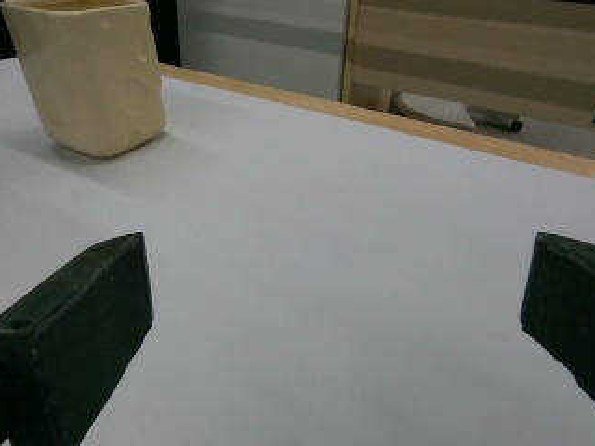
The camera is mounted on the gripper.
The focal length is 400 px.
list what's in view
A cream cup, a white table with a wood-coloured edge, two dark gripper fingers, and some panels and part of what looks like a chair base in the background.
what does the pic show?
A wrist-camera view between two open dark gripper fingers over a mostly empty white tabletop, with a cream squarish cup at the upper left.
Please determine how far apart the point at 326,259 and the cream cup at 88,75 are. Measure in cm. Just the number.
21.3
